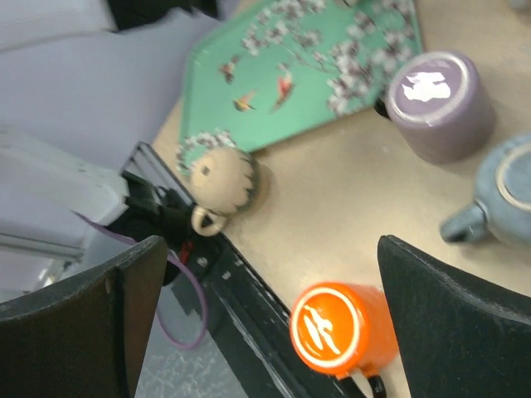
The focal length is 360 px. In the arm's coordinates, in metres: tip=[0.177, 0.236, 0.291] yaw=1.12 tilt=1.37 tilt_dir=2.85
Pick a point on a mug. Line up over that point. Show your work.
Mug: at (343, 335)
Spot straight below the gripper: (447, 311)
Gap right in the picture ≈ -0.071 m
Gap up in the picture ≈ -0.023 m
Picture right, in the arm's axes = (cos(yaw), sin(yaw)) = (cos(1.12), sin(1.12)) = (0.436, 0.900)
Picture up, in the arm's axes = (-sin(yaw), cos(yaw)) = (-0.900, 0.436)
Move = gap right × picture right + gap up × picture up = -0.071 × (0.436, 0.900) + (-0.023) × (-0.900, 0.436) = (-0.010, -0.074) m
New position = tip + move = (0.177, 0.236) + (-0.010, -0.074) = (0.167, 0.162) m
Distance to move = √((-0.010)² + (-0.074)²) = 0.075 m
Lined up to begin with (within 0.02 m)? 0.075 ≥ 0.02, so no
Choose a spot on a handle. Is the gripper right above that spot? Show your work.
Handle: at (211, 230)
Spot straight below the gripper: (447, 311)
Gap right in the picture ≈ -0.305 m
Gap up in the picture ≈ 0.142 m
Picture right, in the arm's axes = (cos(yaw), sin(yaw)) = (cos(1.12), sin(1.12)) = (0.436, 0.900)
Picture up, in the arm's axes = (-sin(yaw), cos(yaw)) = (-0.900, 0.436)
Move = gap right × picture right + gap up × picture up = -0.305 × (0.436, 0.900) + 0.142 × (-0.900, 0.436) = (-0.261, -0.213) m
New position = tip + move = (0.177, 0.236) + (-0.261, -0.213) = (-0.084, 0.023) m
Distance to move = √((-0.261)² + (-0.213)²) = 0.337 m
Lined up (within 0.02 m)? 0.337 ≥ 0.02, so no
